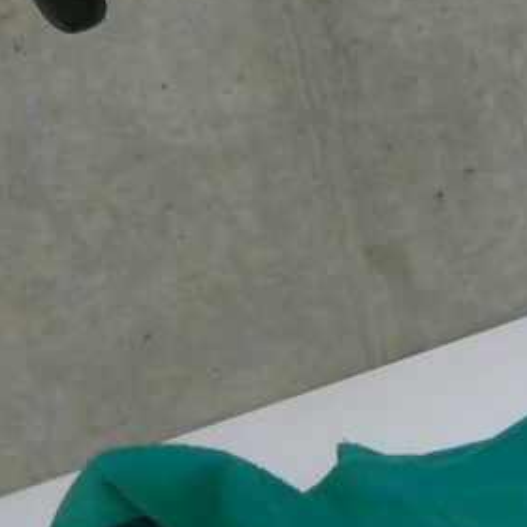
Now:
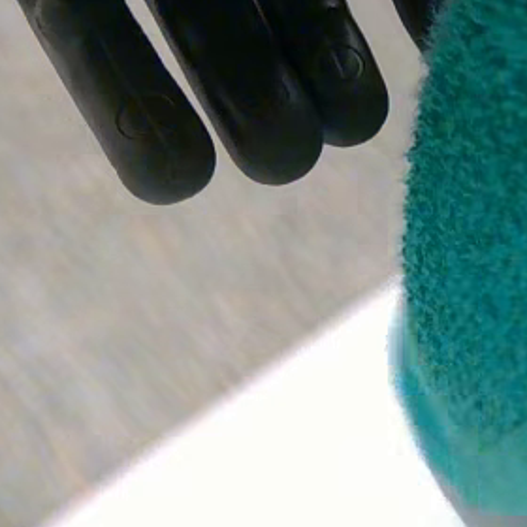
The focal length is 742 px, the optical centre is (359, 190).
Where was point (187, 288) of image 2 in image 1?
[32, 376]
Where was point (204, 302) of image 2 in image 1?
[44, 392]
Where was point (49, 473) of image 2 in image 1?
out of view
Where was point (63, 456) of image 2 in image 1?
out of view
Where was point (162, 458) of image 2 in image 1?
out of view
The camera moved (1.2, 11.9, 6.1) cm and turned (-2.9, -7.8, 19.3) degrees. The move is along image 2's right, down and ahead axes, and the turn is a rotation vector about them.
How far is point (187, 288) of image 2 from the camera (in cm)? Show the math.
Match in image 1: (32, 376)
Lens distortion: small
Without the rotation = (32, 376) rotated by (2.9, 7.8, -19.3) degrees = (216, 406)
Parallax in y = 406 - 288 = 118 px
Pixels from centre = 406 - 190 = 216 px
Depth = (focal length * move down - pixels from centre * move ahead) / parallax = (742 * 11.9 - 216 * 6.1) / 118 = (8829.8 - 1317.6) / 118 = 7512.2 / 118 = 63.7 cm
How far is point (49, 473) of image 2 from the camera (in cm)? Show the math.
Match in image 1: out of view, so can't triangulate
Depth ~ 61.5 cm
